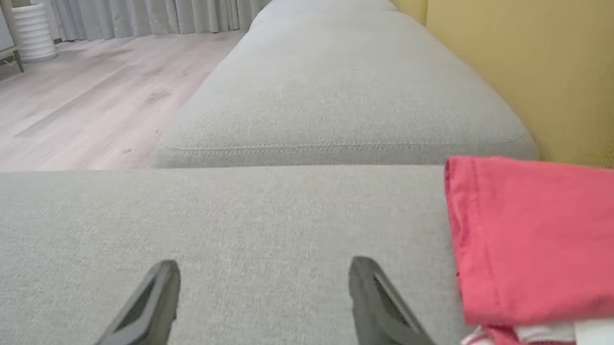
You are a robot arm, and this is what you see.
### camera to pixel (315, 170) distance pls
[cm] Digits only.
43.8

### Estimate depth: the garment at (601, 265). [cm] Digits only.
21.2

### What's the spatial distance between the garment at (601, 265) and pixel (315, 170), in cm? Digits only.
26.7

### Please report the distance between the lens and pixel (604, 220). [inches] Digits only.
9.5

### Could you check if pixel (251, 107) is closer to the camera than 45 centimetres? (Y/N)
N.

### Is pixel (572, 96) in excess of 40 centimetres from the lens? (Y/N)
Y.

